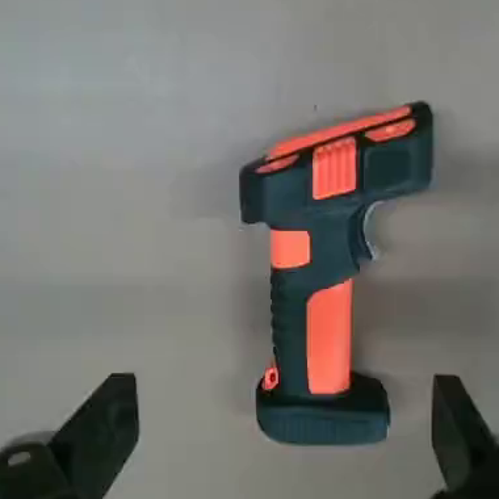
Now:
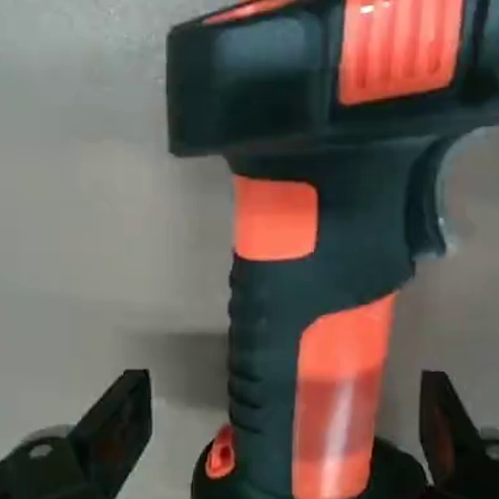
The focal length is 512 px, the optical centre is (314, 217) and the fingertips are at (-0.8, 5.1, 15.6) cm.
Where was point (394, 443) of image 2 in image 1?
[366, 374]
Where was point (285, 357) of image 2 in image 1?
[299, 316]
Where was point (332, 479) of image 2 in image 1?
[328, 380]
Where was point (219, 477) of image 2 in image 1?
[270, 389]
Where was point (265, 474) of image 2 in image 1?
[294, 380]
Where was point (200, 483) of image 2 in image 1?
[260, 392]
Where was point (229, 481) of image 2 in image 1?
[275, 388]
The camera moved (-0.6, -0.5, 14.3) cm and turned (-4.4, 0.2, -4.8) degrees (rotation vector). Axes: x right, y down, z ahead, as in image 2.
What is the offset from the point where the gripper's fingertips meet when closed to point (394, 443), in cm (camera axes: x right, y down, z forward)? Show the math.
Same point in image 1: (366, 374)
Lens distortion: small
Corrected for the turn = (366, 374) rotated by (4.4, -0.2, 4.8) degrees = (352, 336)
Shift in y = 336 − 443 = -107 px
Pixels from centre = 336 − 217 = 119 px
Depth = (focal length × move down − pixels from centre × move ahead) / shift = (512 × (-0.5) − 119 × 14.3) / (-107) = (-256 − 1701.7) / (-107) = -1957.7 / (-107) = 18.3 cm
Right of the camera = (x − centre x) × depth / focal length = (394 − 314) × 18.3 / 512 = 2.9 cm
Down from the camera = (y − centre y) × depth / focal length = (443 − 217) × 18.3 / 512 = 8.1 cm
From the fingertips = (right, down, depth) − fingertips = (2.9, 8.1, 18.3) − (-0.8, 5.1, 15.6) = (3.7, 3.0, 2.7) cm
Would the fingertips close on that exact spot? no
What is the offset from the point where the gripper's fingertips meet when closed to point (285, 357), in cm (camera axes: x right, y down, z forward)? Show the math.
Same point in image 1: (299, 316)
Lens distortion: small
Corrected for the turn = (299, 316) rotated by (4.4, -0.2, 4.8) degrees = (291, 274)
Shift in y = 274 − 357 = -83 px
Pixels from centre = 274 − 217 = 57 px
Depth = (focal length × move down − pixels from centre × move ahead) / shift = (512 × (-0.5) − 57 × 14.3) / (-83) = (-256 − 815.1) / (-83) = -1071.1 / (-83) = 12.9 cm
Right of the camera = (x − centre x) × depth / focal length = (285 − 314) × 12.9 / 512 = -0.7 cm
Down from the camera = (y − centre y) × depth / focal length = (357 − 217) × 12.9 / 512 = 3.5 cm
From the fingertips = (right, down, depth) − fingertips = (-0.7, 3.5, 12.9) − (-0.8, 5.1, 15.6) = (0.1, -1.6, -2.7) cm
Would the fingertips close on that exact spot? no
